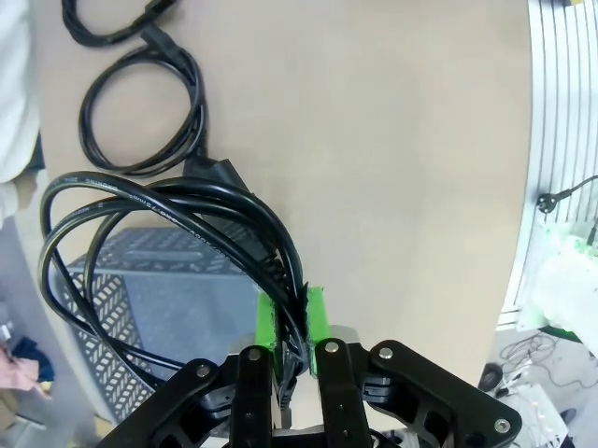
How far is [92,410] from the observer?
193.2 cm

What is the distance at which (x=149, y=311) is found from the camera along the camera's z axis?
1.363 ft

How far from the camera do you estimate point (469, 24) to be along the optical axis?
11.13 inches

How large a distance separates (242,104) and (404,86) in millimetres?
165

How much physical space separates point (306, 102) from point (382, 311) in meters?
0.264

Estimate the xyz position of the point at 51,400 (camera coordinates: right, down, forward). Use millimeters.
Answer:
(-2031, 1401, 1963)

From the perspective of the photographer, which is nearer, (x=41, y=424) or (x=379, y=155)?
(x=379, y=155)

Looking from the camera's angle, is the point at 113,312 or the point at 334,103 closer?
the point at 334,103

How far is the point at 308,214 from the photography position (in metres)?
0.365

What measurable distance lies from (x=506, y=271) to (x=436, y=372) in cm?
37.1

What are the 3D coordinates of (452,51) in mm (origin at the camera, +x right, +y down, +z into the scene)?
(159, -185, 296)

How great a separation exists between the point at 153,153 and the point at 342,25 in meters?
0.240

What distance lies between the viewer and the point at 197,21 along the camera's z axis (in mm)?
291

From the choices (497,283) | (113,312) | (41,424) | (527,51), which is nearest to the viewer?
(527,51)

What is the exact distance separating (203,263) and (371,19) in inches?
11.17

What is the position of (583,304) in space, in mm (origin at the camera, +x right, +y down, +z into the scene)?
(490, 131, 430)

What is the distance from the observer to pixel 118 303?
0.381m

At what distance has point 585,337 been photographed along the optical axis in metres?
0.410

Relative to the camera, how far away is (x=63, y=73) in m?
0.305

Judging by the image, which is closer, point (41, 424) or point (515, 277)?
point (515, 277)

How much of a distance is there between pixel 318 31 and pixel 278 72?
0.190ft

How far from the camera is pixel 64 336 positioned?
166.8 centimetres

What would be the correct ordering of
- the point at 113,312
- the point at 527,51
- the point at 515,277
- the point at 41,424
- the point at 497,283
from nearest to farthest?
the point at 527,51 < the point at 113,312 < the point at 497,283 < the point at 515,277 < the point at 41,424
